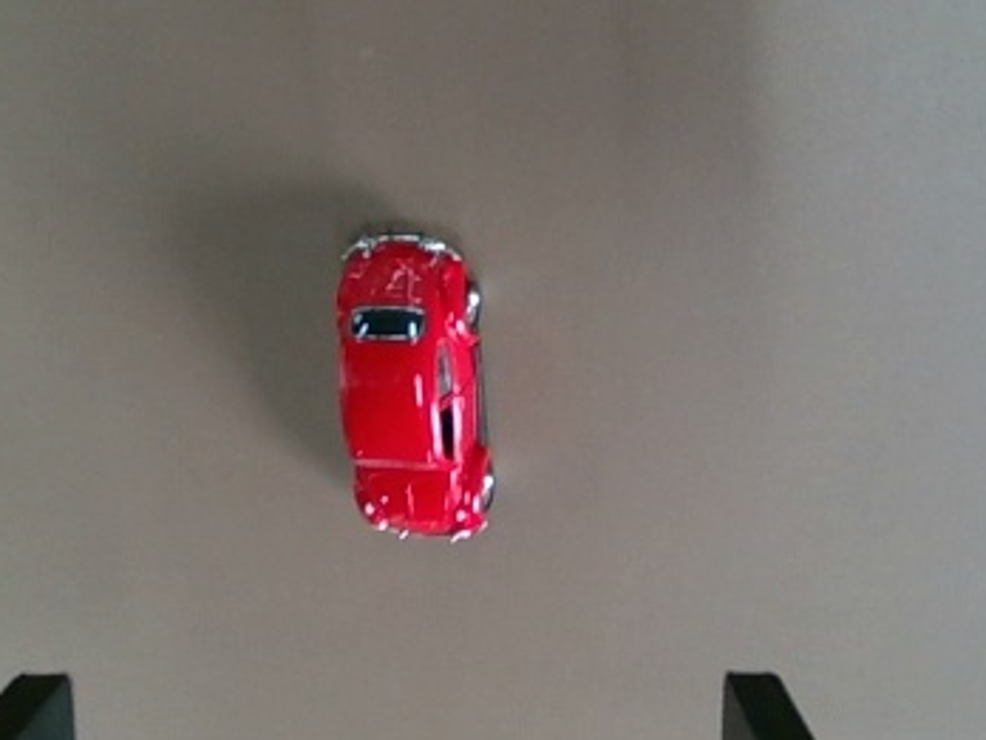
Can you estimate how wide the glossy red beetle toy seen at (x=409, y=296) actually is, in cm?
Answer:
4.7 centimetres
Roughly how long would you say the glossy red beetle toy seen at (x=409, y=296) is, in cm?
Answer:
10.6 centimetres
